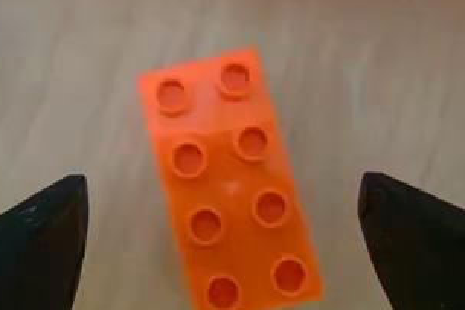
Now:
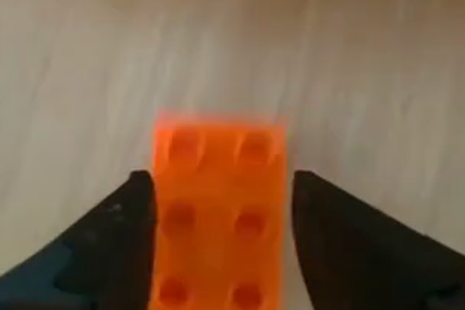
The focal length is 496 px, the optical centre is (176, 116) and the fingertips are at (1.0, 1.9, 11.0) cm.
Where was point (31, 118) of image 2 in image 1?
[57, 54]
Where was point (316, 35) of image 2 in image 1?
out of view
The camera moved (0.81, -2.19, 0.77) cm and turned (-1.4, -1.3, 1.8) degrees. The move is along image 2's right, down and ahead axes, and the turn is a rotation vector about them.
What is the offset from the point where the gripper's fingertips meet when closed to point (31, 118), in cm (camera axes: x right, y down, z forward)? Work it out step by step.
Match in image 1: (57, 54)
Lens distortion: small
Corrected for the turn = (57, 54) rotated by (1.4, 1.3, -1.8) degrees = (66, 46)
Parallax in y = 46 − 118 = -72 px
Pixels from centre = 46 − 116 = -70 px
Depth = (focal length × move down − pixels from centre × move ahead) ÷ parallax = (496 × (-2.19) − (-70) × 0.77) ÷ (-72) = (-1086.24 − (-53.9)) ÷ (-72) = -1032.34 ÷ (-72) = 14.3 cm
Right of the camera = (x − centre x) × depth ÷ focal length = (31 − 176) × 14.3 ÷ 496 = -4.2 cm
Down from the camera = (y − centre y) × depth ÷ focal length = (118 − 116) × 14.3 ÷ 496 = 0.1 cm
Offset = (right, down, depth) − fingertips = (-4.2, 0.1, 14.3) − (1.0, 1.9, 11.0) = (-5.2, -1.8, 3.3) cm
Is that point where the fingertips would close? no
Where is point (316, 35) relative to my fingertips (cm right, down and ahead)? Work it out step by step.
Match in image 1: out of view, so can't triangulate
Depth ≈ 13.8 cm
Right of the camera = (x − centre x) × depth ÷ focal length = (316 − 176) × 13.8 ÷ 496 = 3.9 cm
Down from the camera = (y − centre y) × depth ÷ focal length = (35 − 116) × 13.8 ÷ 496 = -2.3 cm
Offset = (right, down, depth) − fingertips = (3.9, -2.3, 13.8) − (1.0, 1.9, 11.0) = (2.9, -4.2, 2.8) cm
Is that point where the fingertips would close? no
